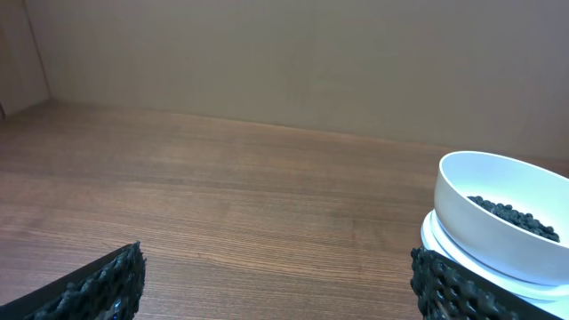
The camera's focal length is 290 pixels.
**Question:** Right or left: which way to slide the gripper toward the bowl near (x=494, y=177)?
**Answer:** Right.

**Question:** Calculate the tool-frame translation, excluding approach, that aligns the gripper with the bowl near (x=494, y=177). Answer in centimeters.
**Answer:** Right: 26.3 cm and down: 10.5 cm.

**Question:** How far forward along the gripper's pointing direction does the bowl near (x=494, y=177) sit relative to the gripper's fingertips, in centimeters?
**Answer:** 24.4 cm.

